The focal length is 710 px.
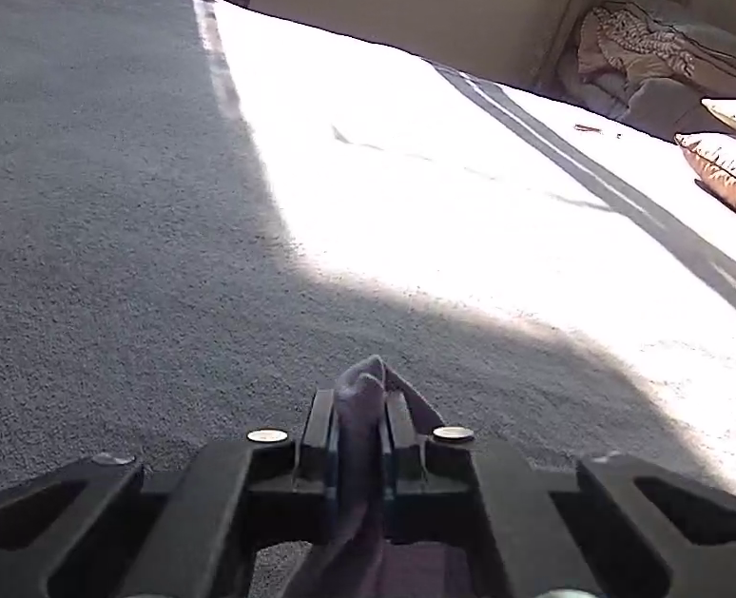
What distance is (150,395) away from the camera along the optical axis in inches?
13.12

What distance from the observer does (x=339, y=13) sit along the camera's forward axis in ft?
7.681

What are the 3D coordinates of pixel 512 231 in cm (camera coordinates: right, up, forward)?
(14.2, 6.6, 68.8)

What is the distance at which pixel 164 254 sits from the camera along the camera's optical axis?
46.0cm

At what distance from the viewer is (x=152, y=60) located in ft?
2.870

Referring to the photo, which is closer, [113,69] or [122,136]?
[122,136]

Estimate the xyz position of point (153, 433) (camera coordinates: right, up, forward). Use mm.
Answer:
(-98, -63, 313)

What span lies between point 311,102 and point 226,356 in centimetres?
60.3

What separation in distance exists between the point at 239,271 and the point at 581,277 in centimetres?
33.3

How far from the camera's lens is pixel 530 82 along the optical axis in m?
2.352

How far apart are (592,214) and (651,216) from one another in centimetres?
14.3

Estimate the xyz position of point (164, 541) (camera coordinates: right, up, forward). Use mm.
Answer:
(-21, -26, 70)

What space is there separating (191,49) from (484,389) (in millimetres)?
768

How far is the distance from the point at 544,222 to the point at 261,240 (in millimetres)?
354

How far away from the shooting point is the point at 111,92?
718mm

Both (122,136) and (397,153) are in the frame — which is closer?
(122,136)

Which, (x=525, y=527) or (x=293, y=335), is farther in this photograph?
(x=293, y=335)

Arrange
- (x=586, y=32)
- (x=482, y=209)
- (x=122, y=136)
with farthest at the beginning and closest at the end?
1. (x=586, y=32)
2. (x=482, y=209)
3. (x=122, y=136)

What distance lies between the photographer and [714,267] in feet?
2.591

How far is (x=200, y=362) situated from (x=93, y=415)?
2.90 inches

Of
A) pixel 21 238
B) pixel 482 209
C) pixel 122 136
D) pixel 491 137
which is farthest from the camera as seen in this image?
pixel 491 137

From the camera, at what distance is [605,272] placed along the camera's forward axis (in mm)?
666

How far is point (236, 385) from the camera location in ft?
1.180
